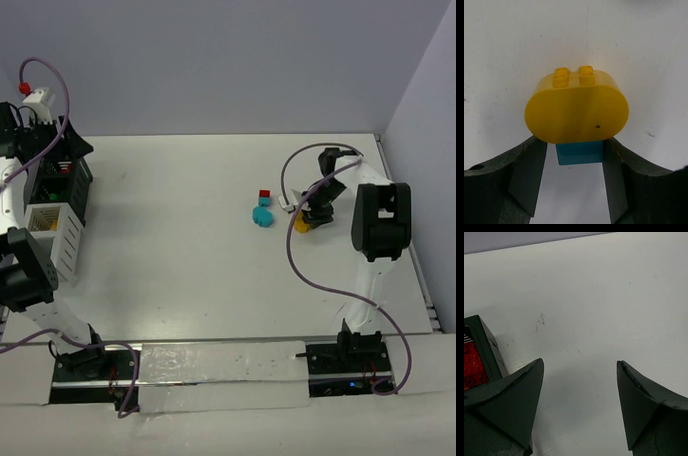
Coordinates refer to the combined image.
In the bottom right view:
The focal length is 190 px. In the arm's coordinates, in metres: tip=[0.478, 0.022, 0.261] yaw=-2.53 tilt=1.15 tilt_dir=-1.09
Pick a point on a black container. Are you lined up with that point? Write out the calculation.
Black container: at (485, 350)
Where the gripper would land, going straight down: (550, 379)
Error right in the picture ≈ -0.094 m
Error up in the picture ≈ 0.027 m
Picture right, in the arm's axes = (cos(yaw), sin(yaw)) = (cos(-2.53), sin(-2.53)) = (-0.819, -0.574)
Picture up, in the arm's axes = (-sin(yaw), cos(yaw)) = (0.574, -0.819)
Move = error right · picture right + error up · picture up = -0.094 · (-0.819, -0.574) + 0.027 · (0.574, -0.819) = (0.092, 0.032) m
New position = tip + move = (0.478, 0.022) + (0.092, 0.032) = (0.570, 0.054) m
Distance to move = √(0.092² + 0.032²) = 0.097 m
Lined up (within 0.02 m)? 0.097 ≥ 0.02, so no
